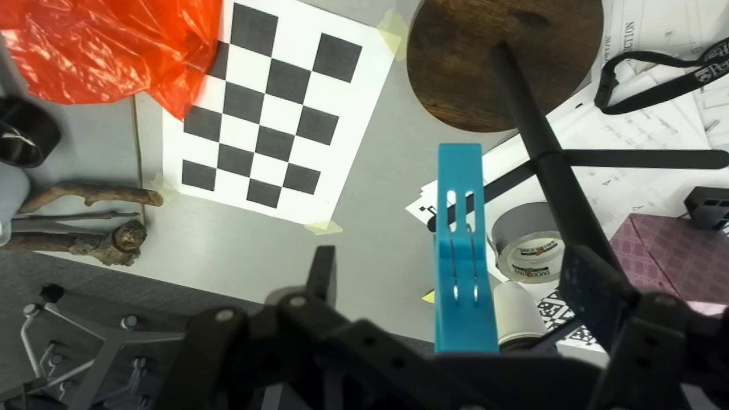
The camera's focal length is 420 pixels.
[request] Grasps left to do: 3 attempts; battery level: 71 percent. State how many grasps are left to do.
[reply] 3 attempts
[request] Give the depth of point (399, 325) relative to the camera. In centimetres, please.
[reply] 73.0
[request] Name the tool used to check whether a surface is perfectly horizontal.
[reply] A spirit level
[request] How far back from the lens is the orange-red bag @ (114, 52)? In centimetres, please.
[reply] 39.0
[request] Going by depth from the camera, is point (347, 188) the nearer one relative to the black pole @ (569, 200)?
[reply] no
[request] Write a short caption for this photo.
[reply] A gripper's view over a busy tabletop of odds and ends.
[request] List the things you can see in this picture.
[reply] There is a checkerboard sheet, a red plastic bag, some sticks, a blue slotted plastic object, a roll of tape, a round wooden piece, black rods, a black strap and papers.
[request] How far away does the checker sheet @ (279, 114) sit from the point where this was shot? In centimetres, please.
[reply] 45.2
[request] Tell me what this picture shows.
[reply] It shows a cluttered grey tabletop seen from above, with black gripper parts at the bottom edge and assorted objects spread around.
